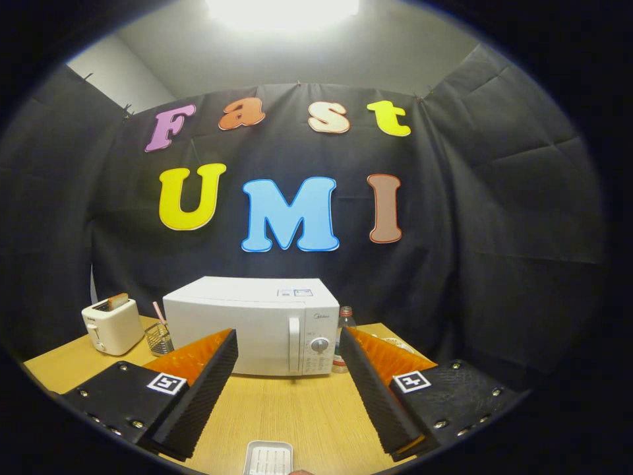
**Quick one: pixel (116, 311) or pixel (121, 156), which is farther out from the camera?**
pixel (121, 156)

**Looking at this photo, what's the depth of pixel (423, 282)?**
77.9 centimeters

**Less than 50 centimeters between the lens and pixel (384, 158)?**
no

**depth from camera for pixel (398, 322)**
78.5 centimeters

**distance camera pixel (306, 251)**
77.2 centimeters

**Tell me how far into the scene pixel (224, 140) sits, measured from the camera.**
79.8 centimeters

